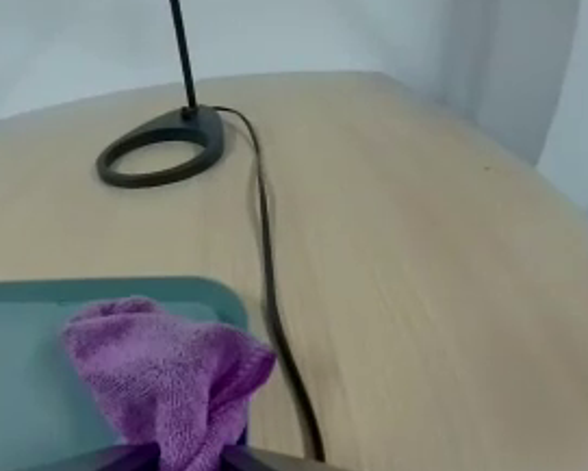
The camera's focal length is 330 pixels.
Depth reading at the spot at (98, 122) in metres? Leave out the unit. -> 0.444
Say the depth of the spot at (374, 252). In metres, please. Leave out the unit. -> 0.229
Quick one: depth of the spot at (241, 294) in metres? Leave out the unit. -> 0.189
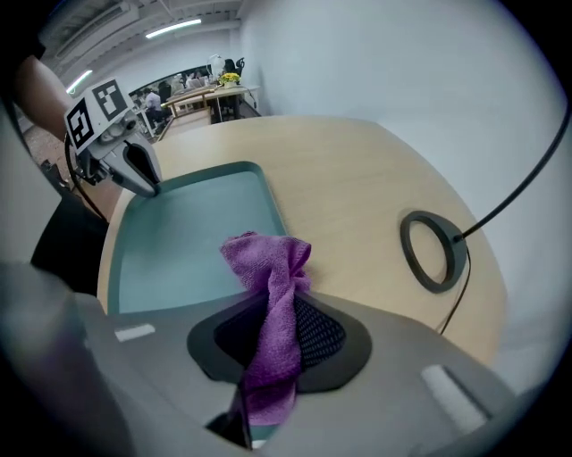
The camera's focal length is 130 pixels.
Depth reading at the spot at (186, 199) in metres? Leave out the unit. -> 0.180
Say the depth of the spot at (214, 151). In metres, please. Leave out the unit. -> 0.254
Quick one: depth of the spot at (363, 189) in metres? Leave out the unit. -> 0.210
